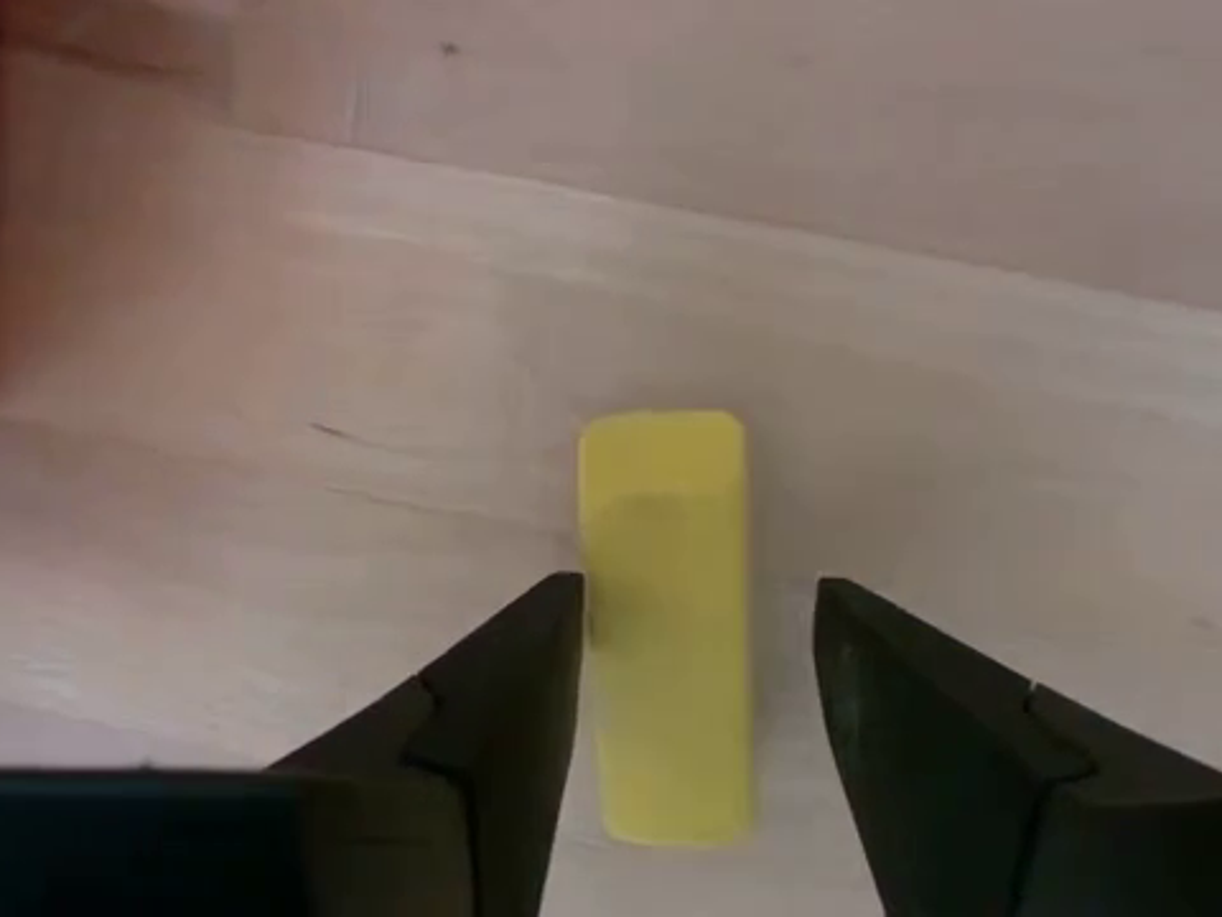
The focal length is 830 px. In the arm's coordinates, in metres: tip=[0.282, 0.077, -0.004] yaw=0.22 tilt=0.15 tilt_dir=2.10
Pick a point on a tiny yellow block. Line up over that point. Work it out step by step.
Tiny yellow block: pixel (668, 668)
Going straight down, the gripper lands at: (694, 610)
Error right in the picture ≈ -0.003 m
Error up in the picture ≈ -0.006 m
Picture right, in the arm's axes = (cos(yaw), sin(yaw)) = (cos(0.22), sin(0.22)) = (0.976, 0.218)
Picture up, in the arm's axes = (-sin(yaw), cos(yaw)) = (-0.218, 0.976)
Move = error right × picture right + error up × picture up = -0.003 × (0.976, 0.218) + (-0.006) × (-0.218, 0.976) = (-0.002, -0.007) m
New position = tip + move = (0.282, 0.077) + (-0.002, -0.007) = (0.280, 0.070) m
Length of the move = √((-0.002)² + (-0.007)²) = 0.007 m
Lined up to begin with (within 0.02 m)? 0.007 < 0.02, so yes
